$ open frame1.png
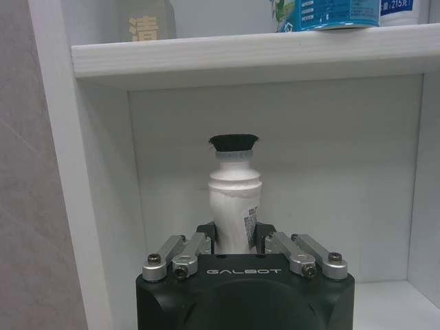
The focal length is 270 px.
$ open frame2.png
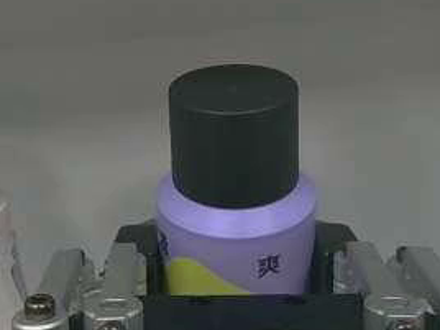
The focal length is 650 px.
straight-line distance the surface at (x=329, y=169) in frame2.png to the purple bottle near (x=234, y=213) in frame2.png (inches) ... 4.4
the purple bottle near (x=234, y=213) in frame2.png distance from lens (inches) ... 6.4
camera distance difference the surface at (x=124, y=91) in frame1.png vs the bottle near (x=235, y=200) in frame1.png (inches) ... 2.4
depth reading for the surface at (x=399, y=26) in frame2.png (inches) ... 9.7
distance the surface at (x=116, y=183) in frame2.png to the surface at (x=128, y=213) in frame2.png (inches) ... 0.6
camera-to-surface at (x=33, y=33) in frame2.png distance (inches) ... 9.3
